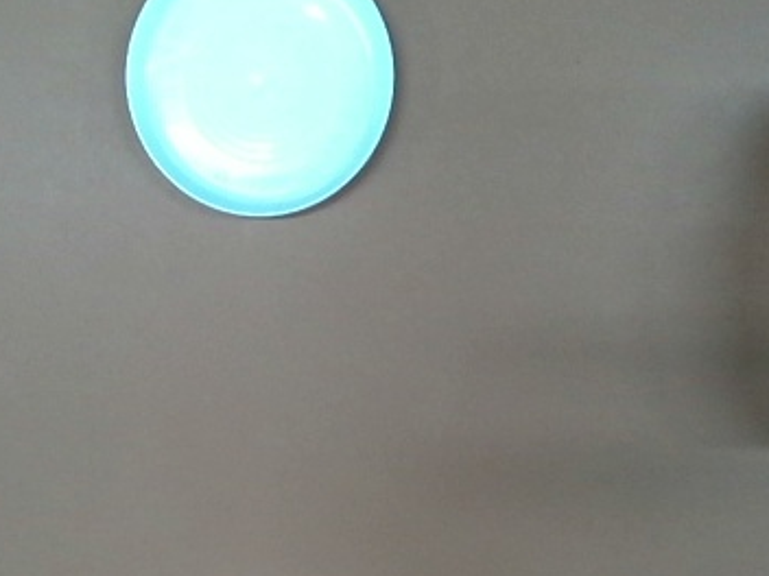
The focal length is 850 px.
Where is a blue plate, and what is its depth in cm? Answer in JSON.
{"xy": [258, 66], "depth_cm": 59.1}
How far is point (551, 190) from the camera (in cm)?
60.2
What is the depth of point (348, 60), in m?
0.587
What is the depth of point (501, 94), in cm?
59.2
